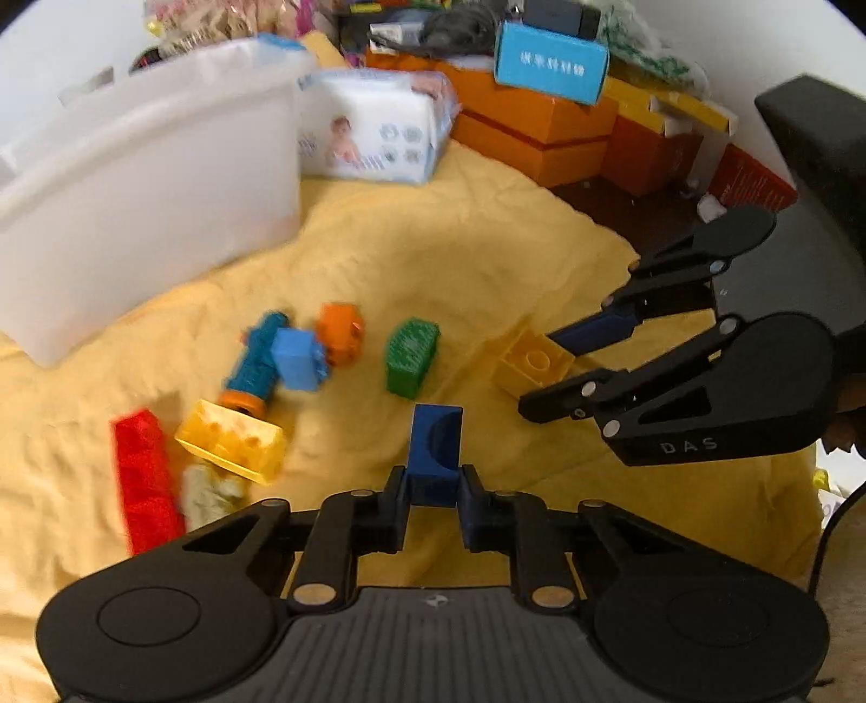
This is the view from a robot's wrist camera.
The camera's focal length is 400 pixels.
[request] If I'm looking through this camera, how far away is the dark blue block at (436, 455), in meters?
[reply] 0.142 meters.
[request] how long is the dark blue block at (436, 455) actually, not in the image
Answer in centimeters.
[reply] 3.8 centimeters.
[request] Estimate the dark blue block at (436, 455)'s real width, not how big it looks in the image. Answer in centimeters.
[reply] 1.8 centimeters.
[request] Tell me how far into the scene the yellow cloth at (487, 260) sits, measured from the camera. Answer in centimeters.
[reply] 26.9 centimeters.
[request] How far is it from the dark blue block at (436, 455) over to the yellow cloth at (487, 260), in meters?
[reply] 0.172 meters.
